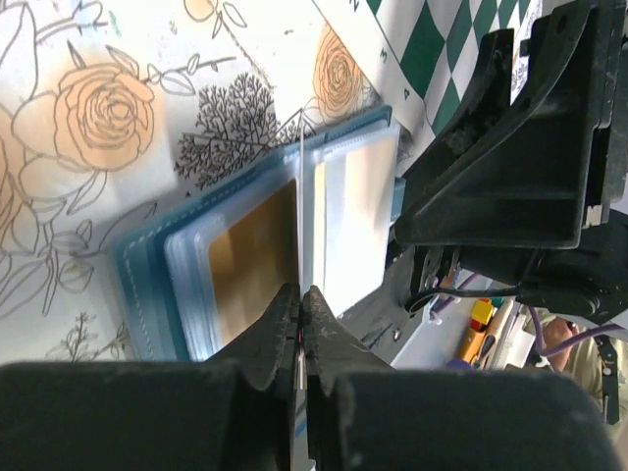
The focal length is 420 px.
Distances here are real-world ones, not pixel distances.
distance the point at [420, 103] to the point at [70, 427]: 25.2 cm
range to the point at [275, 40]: 14.2 cm
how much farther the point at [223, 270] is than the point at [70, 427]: 10.6 cm
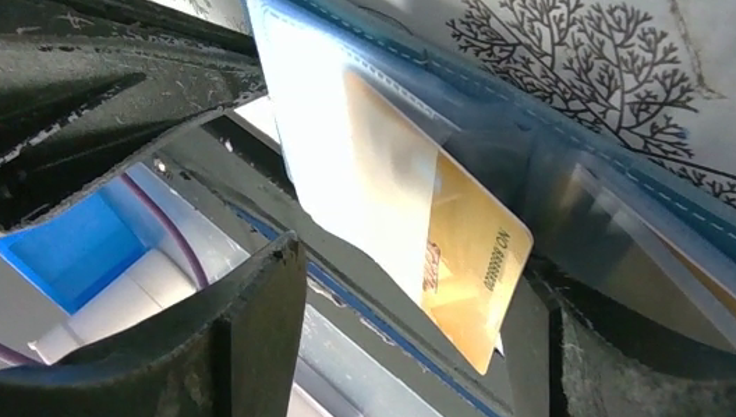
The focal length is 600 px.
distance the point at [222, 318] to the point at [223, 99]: 8.9 cm
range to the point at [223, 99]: 16.7 cm
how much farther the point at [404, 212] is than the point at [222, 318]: 5.4 cm
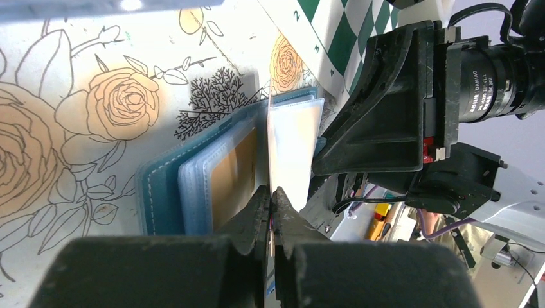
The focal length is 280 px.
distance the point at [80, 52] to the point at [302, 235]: 8.6 cm
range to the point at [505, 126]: 56.2 cm
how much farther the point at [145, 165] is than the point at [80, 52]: 2.6 cm
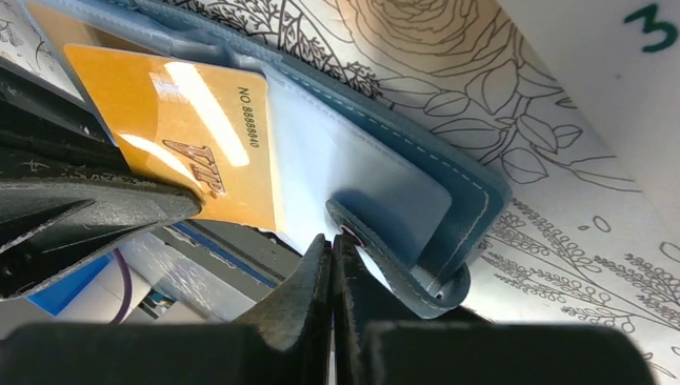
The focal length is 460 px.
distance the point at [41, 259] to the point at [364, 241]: 12.6 cm
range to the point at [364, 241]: 13.2 cm
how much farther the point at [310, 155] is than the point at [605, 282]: 2.3 cm
